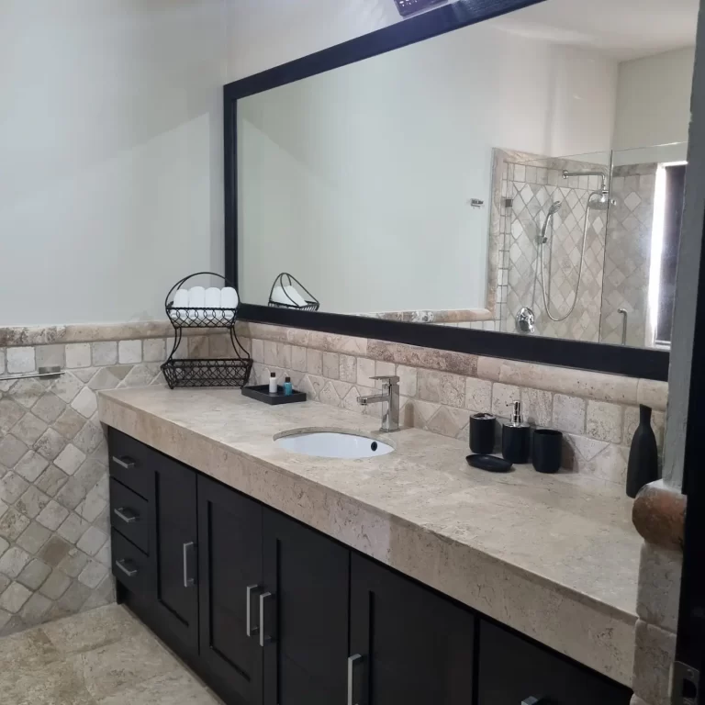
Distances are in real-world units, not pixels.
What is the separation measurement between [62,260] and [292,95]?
1.07 m

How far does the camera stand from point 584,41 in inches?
67.2

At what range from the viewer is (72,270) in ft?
8.40

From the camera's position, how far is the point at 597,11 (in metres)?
1.68

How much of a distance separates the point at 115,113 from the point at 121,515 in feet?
4.99

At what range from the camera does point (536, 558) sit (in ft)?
3.84

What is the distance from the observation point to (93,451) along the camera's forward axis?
2.67 m

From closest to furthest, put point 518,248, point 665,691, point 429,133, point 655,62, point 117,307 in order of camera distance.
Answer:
point 665,691
point 655,62
point 518,248
point 429,133
point 117,307

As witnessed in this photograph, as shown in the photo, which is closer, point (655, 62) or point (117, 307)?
point (655, 62)

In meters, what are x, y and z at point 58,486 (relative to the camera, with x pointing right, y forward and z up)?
(-1.11, 2.60, -0.51)

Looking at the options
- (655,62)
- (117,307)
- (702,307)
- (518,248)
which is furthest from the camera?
(117,307)

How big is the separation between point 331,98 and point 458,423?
130 centimetres

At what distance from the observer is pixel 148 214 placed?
273 centimetres

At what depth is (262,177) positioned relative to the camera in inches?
112

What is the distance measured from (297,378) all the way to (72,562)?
1.12 m

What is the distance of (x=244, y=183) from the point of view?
2.91 meters

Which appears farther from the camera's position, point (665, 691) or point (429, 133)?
point (429, 133)

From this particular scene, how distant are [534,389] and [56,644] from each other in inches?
76.6

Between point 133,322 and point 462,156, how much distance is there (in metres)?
1.44

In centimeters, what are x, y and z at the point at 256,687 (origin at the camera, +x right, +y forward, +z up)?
(-27, 192, -93)

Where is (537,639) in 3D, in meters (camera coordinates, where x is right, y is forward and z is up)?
(0.30, 1.13, -0.47)

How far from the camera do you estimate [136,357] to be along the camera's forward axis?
9.03 ft

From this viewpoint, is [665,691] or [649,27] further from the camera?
[649,27]
